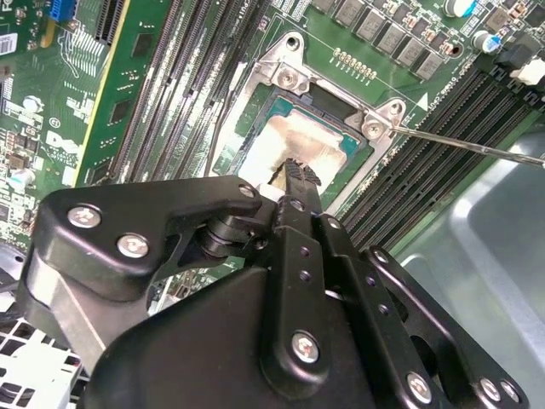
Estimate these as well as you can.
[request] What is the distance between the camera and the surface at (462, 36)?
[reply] Roughly 13.8 cm.
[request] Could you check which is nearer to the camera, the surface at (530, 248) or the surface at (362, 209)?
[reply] The surface at (530, 248), by the look of it.
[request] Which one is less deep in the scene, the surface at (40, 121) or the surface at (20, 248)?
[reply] The surface at (40, 121) is the nearer one.
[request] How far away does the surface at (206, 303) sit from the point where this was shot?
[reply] Around 6.8 cm.
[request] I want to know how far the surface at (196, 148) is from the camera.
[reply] The depth is 16.8 cm.
